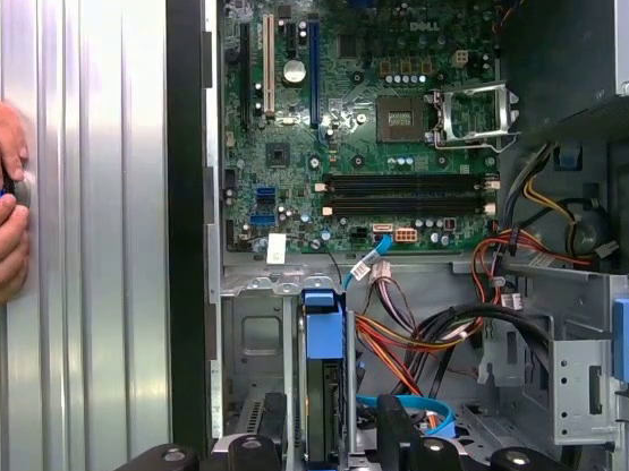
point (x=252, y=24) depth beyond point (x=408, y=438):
283 millimeters
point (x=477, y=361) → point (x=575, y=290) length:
151 millimeters
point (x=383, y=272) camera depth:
396 millimeters
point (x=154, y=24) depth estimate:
415 millimeters
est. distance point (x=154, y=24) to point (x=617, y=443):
481 millimeters
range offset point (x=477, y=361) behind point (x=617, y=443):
157 millimeters
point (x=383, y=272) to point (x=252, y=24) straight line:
250 millimeters
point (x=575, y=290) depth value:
293 millimeters
